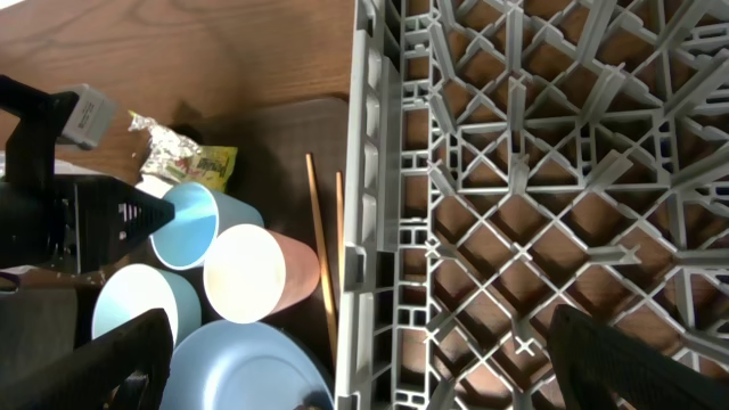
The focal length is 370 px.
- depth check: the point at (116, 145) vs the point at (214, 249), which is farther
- The more distant is the point at (116, 145).
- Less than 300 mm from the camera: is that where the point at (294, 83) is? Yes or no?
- no
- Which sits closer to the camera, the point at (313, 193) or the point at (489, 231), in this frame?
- The point at (489, 231) is in front.
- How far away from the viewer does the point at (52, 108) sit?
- Somewhere near 249 mm.
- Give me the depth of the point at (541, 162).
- It's roughly 289 mm from the lens.
